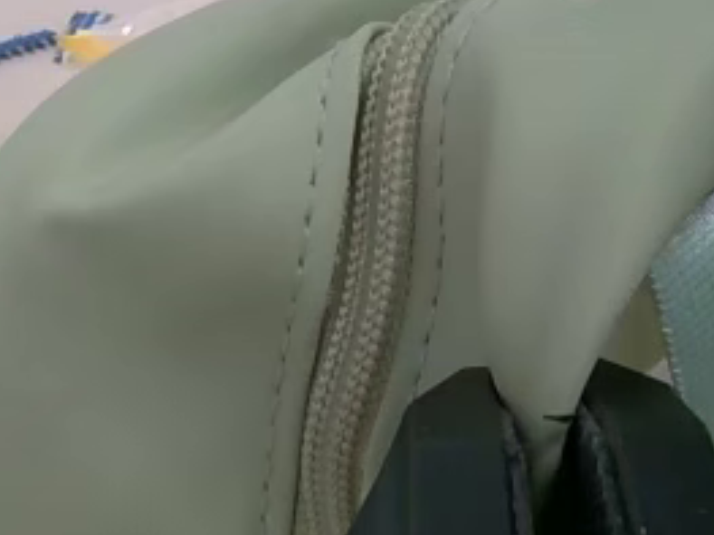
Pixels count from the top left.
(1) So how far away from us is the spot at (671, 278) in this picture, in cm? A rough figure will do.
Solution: About 10 cm.
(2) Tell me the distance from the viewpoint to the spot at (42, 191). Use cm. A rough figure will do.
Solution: About 12 cm.
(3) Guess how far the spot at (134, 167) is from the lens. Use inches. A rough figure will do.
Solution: About 5 in.
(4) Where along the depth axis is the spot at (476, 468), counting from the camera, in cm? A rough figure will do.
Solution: About 7 cm.
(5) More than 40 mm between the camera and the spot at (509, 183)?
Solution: Yes.
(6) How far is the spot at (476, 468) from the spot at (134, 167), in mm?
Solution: About 62 mm.
